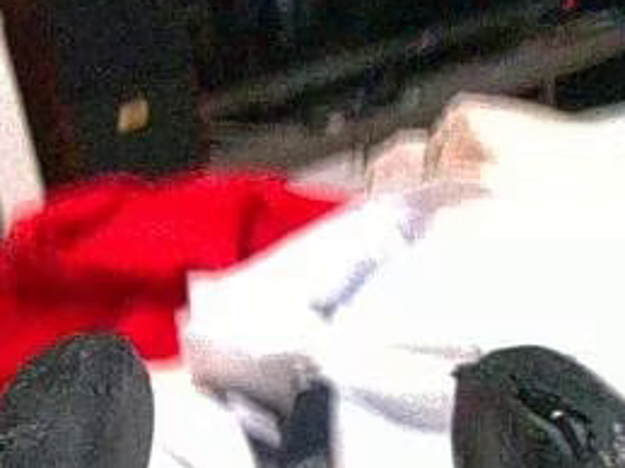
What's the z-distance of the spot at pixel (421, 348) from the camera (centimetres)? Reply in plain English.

From the look of it, the spot at pixel (421, 348) is 28.4 centimetres from the camera.

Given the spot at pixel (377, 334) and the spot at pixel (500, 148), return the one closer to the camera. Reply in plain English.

In this photo, of the spot at pixel (377, 334) and the spot at pixel (500, 148), the one closer to the camera is the spot at pixel (377, 334).

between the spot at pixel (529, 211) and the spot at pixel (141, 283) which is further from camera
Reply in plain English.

Seen from the camera, of the spot at pixel (529, 211) and the spot at pixel (141, 283) the further one is the spot at pixel (141, 283).

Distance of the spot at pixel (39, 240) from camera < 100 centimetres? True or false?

True.

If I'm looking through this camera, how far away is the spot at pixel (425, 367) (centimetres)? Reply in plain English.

From the lens, the spot at pixel (425, 367) is about 28.1 centimetres away.

